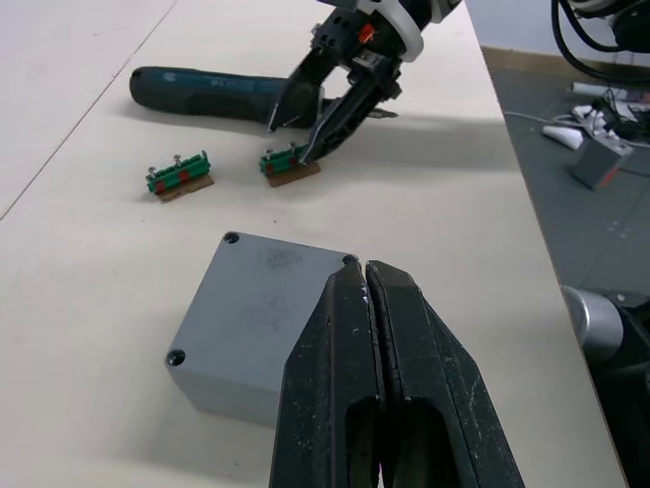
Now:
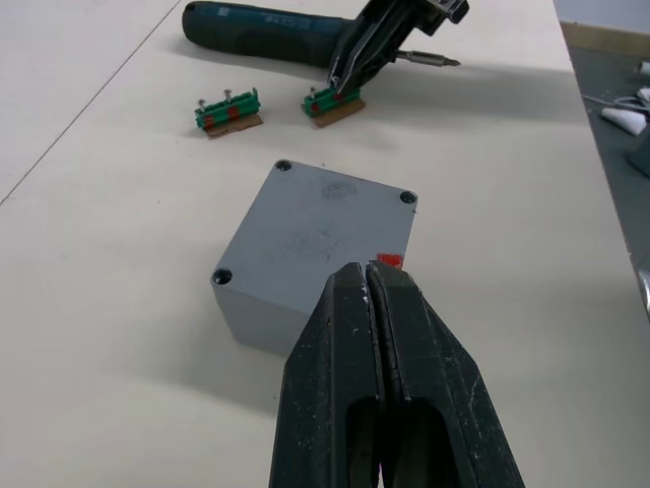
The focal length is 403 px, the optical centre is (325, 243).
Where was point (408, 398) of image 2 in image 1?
on the gripper
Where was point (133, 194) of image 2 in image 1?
[87, 267]
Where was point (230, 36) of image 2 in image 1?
[178, 99]
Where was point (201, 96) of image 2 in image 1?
[151, 163]
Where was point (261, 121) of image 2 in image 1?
[212, 181]
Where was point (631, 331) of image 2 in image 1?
[566, 363]
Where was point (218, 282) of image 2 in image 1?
[172, 363]
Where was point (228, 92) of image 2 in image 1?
[177, 157]
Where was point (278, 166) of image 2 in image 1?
[227, 238]
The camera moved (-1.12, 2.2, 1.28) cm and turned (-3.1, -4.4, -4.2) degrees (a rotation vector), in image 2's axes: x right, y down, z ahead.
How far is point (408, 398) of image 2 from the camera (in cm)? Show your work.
Same point in image 1: it moves with the camera, so can't triangulate
Depth by eye ≈ 5.7 cm
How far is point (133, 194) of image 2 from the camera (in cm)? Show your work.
Same point in image 1: (87, 267)
Lens distortion: small
Corrected for the turn = (87, 267) rotated by (3.1, 4.4, 4.2) degrees = (127, 229)
Disparity in y = 229 - 194 = 35 px
Pixels from centre = 229 - 243 = -14 px
Depth = (focal length × move down - pixels from centre × move ahead) / disparity = (403 × 2.2 - (-14) × 1.28) / 35 = (886.6 - (-17.92)) / 35 = 904.52 / 35 = 25.8 cm
